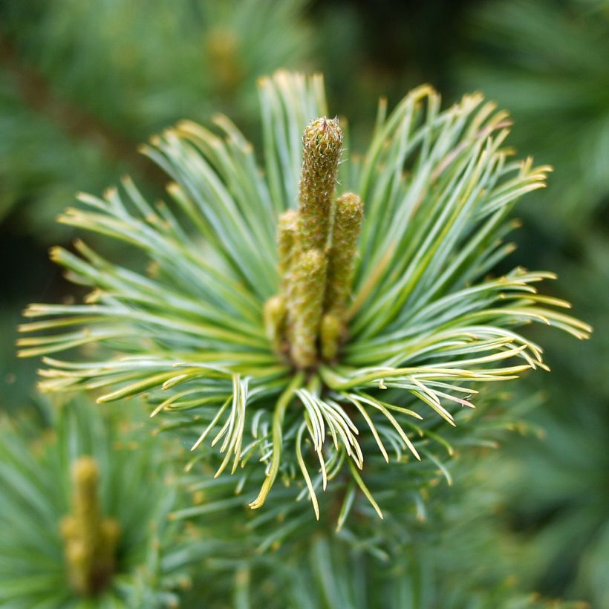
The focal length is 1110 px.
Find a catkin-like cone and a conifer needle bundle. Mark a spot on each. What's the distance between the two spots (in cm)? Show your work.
Catkin-like cone: at (88, 532), depth ≈ 23.7 cm
Conifer needle bundle: at (309, 285), depth ≈ 20.8 cm
Offset in the image plane ≈ 7.1 cm
Depth offset = 23.7 − 20.8 = 2.9 cm
Distance = √(offset in the image plane² + depth offset²) = √(7.1² + 2.9²) = 7.7 cm
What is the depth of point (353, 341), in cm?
22.4
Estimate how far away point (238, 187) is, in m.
0.233
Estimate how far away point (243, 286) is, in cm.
23.5
